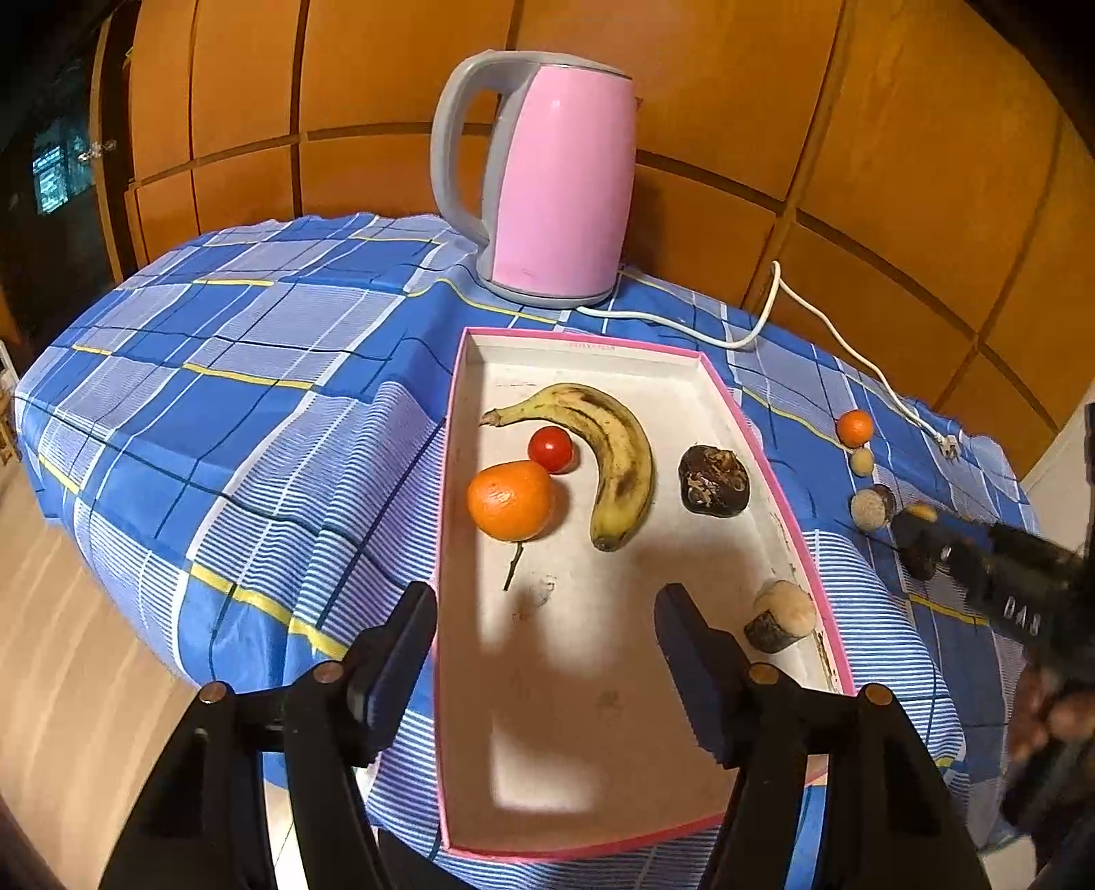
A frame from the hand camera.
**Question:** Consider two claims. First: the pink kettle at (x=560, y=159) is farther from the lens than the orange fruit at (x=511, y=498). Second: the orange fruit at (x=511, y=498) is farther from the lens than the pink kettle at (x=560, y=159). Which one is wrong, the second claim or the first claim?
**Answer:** the second claim

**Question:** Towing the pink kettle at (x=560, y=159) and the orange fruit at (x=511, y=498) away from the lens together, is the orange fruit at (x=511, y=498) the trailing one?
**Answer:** yes

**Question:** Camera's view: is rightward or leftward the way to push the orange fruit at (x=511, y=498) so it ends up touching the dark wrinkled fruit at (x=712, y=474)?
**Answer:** rightward

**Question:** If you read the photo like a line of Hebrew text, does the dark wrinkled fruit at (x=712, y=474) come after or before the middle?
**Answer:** before

